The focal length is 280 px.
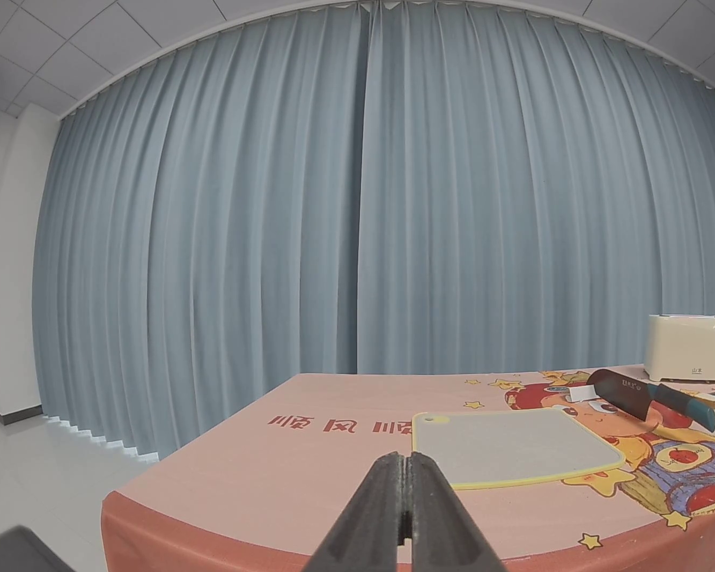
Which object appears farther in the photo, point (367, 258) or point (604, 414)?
point (367, 258)

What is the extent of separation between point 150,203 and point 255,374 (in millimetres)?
1195

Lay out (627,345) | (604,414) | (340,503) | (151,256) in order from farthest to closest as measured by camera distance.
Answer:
(151,256), (627,345), (604,414), (340,503)

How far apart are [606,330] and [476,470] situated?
1313 mm

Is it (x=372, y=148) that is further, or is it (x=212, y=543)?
(x=372, y=148)

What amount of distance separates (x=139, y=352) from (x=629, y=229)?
2.770m

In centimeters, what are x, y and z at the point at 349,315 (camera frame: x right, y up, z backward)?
(-3.6, -12.8, -121.9)

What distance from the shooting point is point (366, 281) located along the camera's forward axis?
1.197m

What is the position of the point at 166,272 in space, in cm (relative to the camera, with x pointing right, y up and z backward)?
(-106.9, 9.5, -141.9)

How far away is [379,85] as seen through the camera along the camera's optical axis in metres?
1.285

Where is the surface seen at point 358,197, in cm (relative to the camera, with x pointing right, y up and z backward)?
(0.0, 40.3, -125.9)

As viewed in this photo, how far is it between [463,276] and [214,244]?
124.1cm

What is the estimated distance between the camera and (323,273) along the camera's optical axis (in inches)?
49.02

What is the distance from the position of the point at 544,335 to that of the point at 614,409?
2.687 feet

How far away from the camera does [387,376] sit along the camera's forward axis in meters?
0.684

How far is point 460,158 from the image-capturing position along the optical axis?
1192mm

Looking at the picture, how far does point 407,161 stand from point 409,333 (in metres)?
0.776

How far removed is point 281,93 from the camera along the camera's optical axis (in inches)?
54.11

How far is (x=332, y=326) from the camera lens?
3.933ft

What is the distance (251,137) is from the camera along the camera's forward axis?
1.403 metres

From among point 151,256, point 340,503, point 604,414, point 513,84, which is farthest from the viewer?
point 151,256

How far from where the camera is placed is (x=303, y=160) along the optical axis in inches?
51.00
